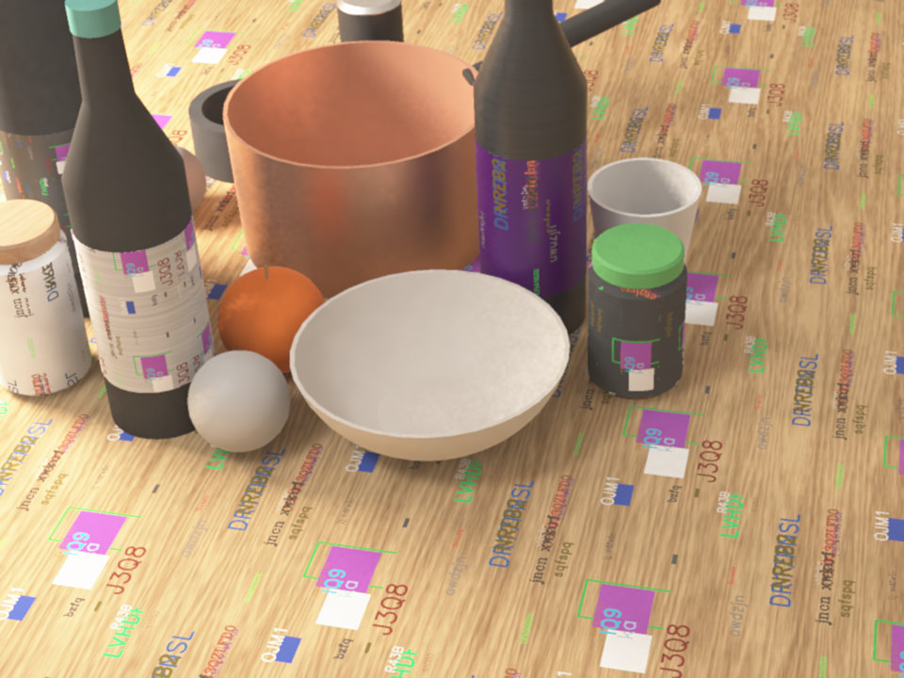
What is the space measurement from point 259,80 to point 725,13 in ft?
1.72

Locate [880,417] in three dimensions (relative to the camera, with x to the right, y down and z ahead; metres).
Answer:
(0.284, 0.052, 1.092)

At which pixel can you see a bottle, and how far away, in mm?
(133, 237), 1012 mm

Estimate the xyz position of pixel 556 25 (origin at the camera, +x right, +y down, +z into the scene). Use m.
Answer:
(0.068, -0.202, 1.063)

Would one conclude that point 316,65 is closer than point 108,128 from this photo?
No

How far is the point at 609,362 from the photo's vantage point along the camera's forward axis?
1.10 m

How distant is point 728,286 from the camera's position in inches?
48.05

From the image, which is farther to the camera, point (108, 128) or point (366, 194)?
point (366, 194)

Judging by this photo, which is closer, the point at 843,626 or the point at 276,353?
the point at 843,626

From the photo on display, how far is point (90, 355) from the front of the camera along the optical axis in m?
1.17

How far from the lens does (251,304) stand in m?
1.12

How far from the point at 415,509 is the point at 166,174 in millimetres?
259

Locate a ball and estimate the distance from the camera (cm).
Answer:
(238, 401), 104.9 cm

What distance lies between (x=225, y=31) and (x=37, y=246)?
577 millimetres

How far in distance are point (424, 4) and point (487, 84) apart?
1.927 ft

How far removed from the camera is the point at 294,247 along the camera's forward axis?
121.3cm

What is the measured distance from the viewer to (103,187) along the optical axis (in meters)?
0.99

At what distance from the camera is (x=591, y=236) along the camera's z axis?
4.209ft

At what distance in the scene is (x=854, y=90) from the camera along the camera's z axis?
1454mm
